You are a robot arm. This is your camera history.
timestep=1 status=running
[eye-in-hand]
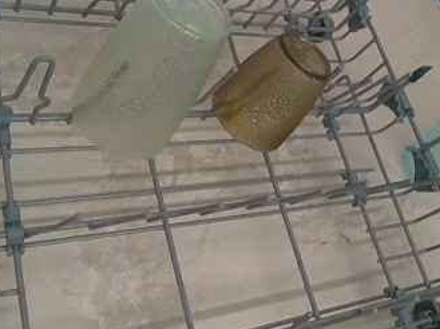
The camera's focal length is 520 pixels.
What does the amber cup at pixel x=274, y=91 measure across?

It's about 2.6 in across.

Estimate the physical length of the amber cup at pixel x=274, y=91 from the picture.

Probably 3.9 in.

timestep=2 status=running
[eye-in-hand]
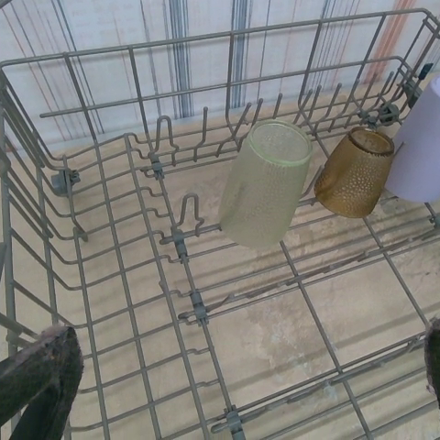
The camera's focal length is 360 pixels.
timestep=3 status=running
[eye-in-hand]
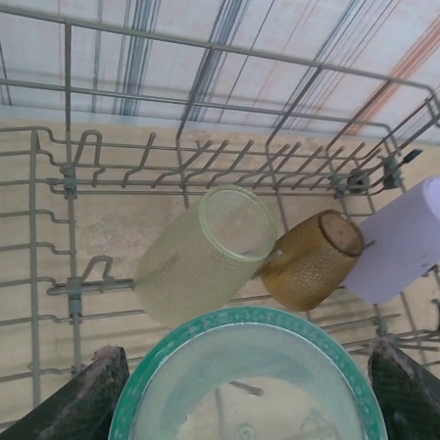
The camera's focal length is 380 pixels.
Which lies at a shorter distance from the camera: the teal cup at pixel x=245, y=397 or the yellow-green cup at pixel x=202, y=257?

Pretty sure it's the teal cup.

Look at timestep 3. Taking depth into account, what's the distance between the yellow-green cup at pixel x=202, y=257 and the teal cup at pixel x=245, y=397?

Around 6.4 in.

